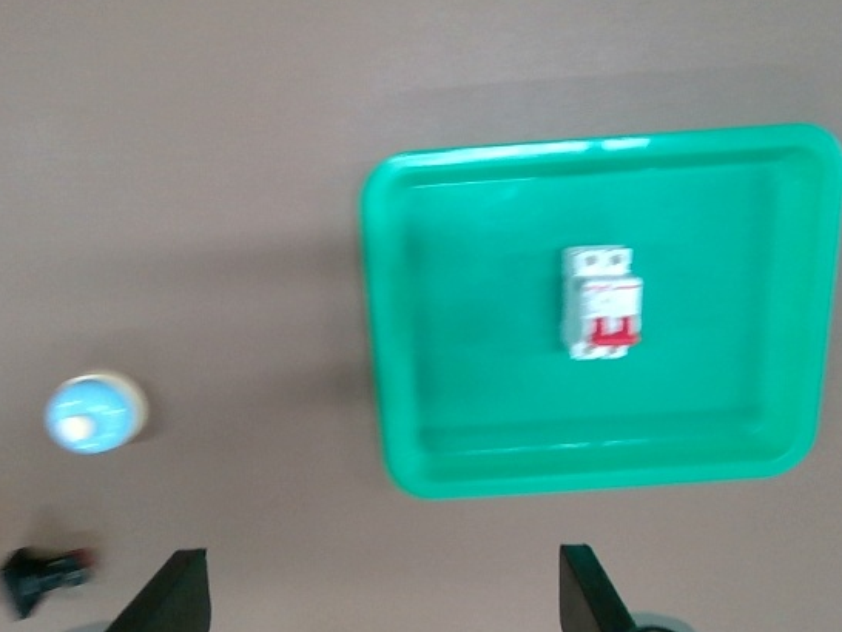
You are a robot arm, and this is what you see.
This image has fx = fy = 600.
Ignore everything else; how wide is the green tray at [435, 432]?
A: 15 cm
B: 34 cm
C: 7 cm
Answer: B
